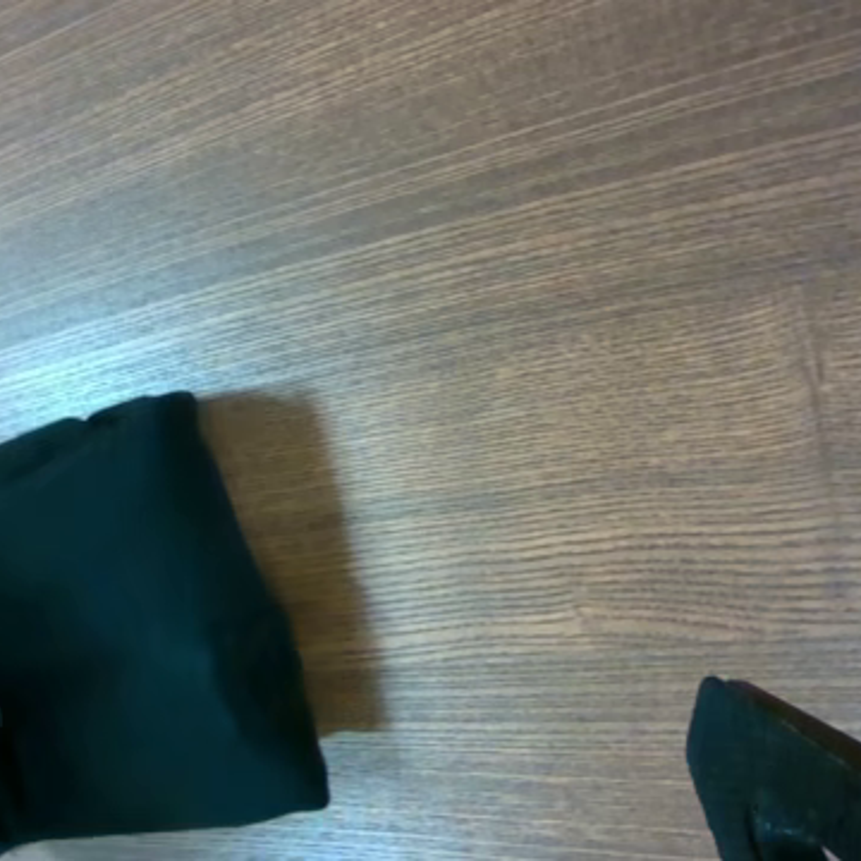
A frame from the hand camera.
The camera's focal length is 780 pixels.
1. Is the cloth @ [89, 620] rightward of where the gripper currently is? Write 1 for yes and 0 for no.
0
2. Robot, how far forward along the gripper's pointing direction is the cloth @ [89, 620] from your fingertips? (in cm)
about 14.7 cm
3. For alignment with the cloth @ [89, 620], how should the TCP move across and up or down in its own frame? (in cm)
left 8.7 cm and down 10.3 cm
